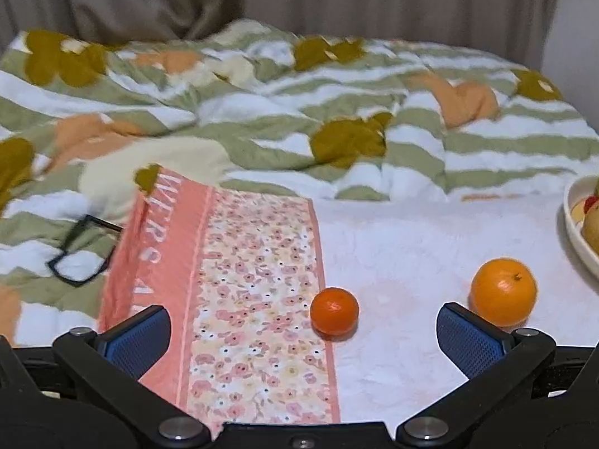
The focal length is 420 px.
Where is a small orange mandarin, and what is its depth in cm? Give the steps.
Pixel: (334, 312)
Opposite edges: (309, 311), (359, 317)
Size in the image = √((359 − 309)² + (317 − 311)²) = 50 px
True size ≈ 3.8 cm
Depth = focal length × true size / size in the image = 420 × 3.8 / 50 = 31.9 cm
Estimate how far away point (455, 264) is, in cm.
37.0
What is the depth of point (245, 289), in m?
0.348
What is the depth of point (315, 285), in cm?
35.4
